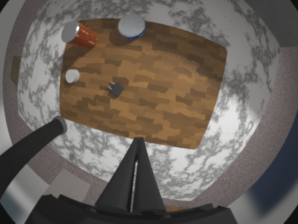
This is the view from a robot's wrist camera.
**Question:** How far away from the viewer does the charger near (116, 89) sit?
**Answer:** Approximately 32.6cm.

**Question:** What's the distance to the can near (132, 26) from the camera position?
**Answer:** Approximately 24.8cm.

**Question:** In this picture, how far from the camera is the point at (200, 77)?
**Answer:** Approximately 32.2cm.

